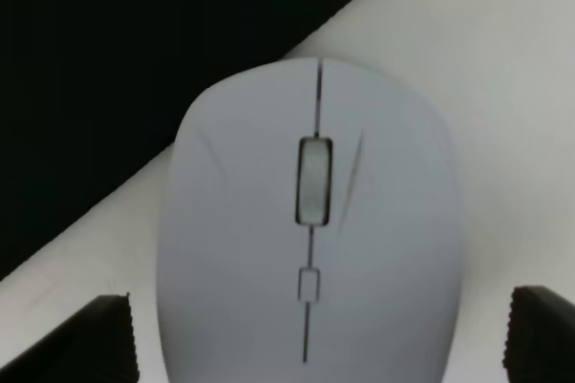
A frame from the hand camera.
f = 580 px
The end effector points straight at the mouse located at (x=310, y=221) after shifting 3 mm left and 24 mm up.
